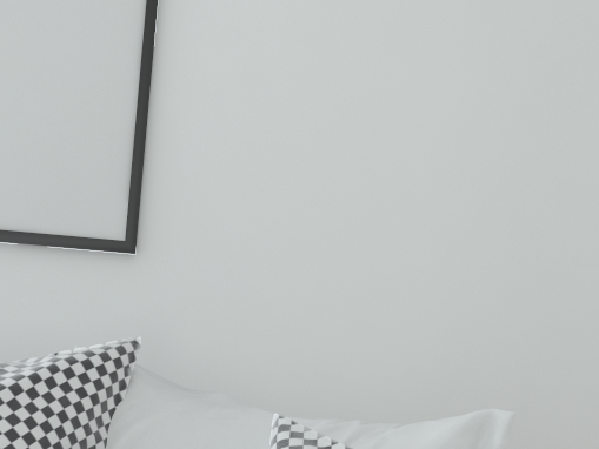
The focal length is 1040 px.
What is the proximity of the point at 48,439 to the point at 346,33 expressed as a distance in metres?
0.93

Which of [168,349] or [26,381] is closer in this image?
[26,381]

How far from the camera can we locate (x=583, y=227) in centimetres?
188

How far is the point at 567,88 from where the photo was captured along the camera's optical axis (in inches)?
74.9

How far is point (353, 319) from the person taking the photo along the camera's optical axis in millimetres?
1801

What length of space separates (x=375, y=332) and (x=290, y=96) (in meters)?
0.43

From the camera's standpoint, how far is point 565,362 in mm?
1852

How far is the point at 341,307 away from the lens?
180 cm

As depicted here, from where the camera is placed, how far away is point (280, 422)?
1173 millimetres

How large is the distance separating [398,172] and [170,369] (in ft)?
1.72

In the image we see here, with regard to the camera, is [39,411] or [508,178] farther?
[508,178]

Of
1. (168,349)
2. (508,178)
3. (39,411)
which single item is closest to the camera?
(39,411)

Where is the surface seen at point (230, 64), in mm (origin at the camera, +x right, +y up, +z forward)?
(-119, 276, 1810)

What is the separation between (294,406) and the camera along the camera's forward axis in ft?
5.81

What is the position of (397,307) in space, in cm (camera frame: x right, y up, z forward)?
(17, -15, 181)

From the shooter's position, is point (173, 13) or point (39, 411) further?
point (173, 13)

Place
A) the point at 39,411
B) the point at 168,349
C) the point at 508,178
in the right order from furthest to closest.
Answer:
the point at 508,178 > the point at 168,349 > the point at 39,411

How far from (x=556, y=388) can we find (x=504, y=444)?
0.71 m

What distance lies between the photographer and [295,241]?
1.80 meters

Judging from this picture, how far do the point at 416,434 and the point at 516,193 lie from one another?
760 mm

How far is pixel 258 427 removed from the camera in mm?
1313

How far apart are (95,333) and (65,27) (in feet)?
1.68

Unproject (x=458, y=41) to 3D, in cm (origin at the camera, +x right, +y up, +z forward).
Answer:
(28, 33, 188)
